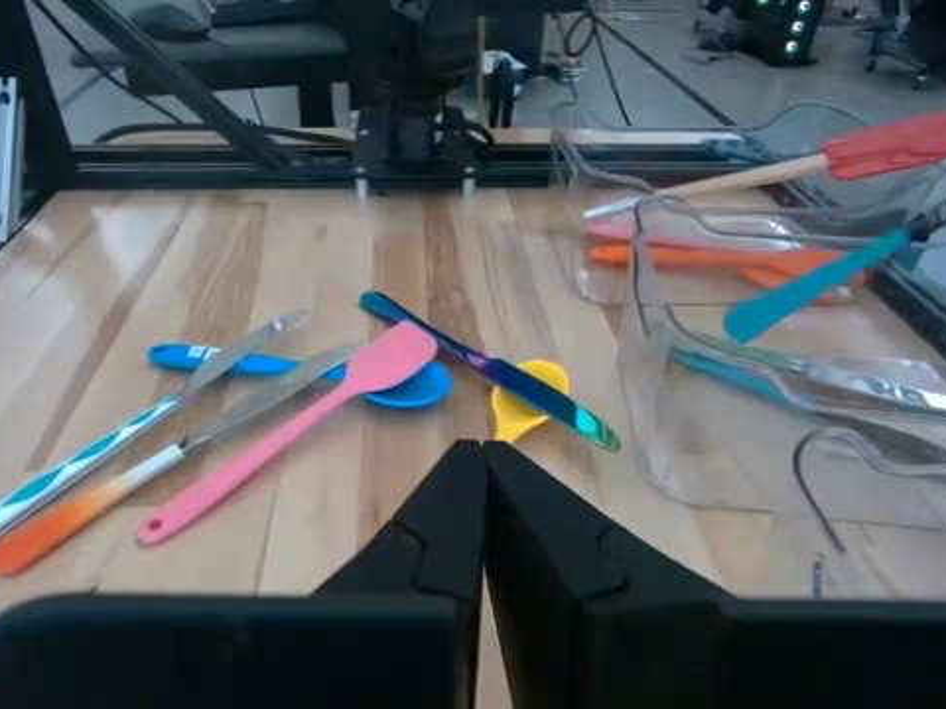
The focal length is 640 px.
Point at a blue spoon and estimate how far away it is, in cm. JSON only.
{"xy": [174, 355], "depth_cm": 41.9}
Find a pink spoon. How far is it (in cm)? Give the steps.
Pixel: (389, 361)
Edges: (142, 526), (426, 335)
Span in pixels = √((426 - 142)² + (526 - 335)²) = 342 px
Physical span ≈ 19.9 cm
Depth = focal length × physical span / span in pixels = 640 × 19.9 / 342 = 37.2 cm
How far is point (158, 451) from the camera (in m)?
0.36
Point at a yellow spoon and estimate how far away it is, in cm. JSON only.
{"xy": [515, 416], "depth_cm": 37.8}
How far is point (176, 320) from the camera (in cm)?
46.6
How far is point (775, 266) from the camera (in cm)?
51.2
